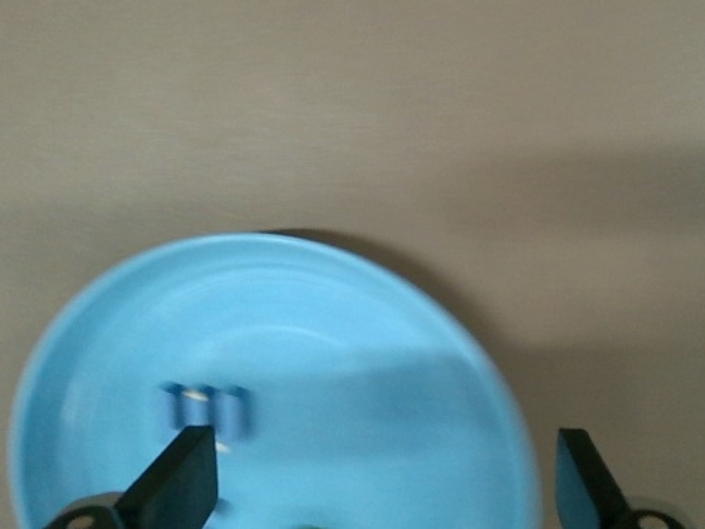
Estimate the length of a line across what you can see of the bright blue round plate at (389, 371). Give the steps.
Real size ≈ 19.0 cm
Opposite edges: (12, 413), (519, 413)
Size in the image = 519 - 12 = 507 px
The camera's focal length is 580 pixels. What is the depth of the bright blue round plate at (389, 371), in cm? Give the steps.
Depth = focal length × real size / size in the image = 580 × 19.0 / 507 = 21.7 cm
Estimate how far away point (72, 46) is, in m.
0.226
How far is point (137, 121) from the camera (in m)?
0.227
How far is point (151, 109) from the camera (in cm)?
22.6
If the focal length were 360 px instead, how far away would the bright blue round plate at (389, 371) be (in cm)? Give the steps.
Depth = focal length × real size / size in the image = 360 × 19.0 / 507 = 13.5 cm
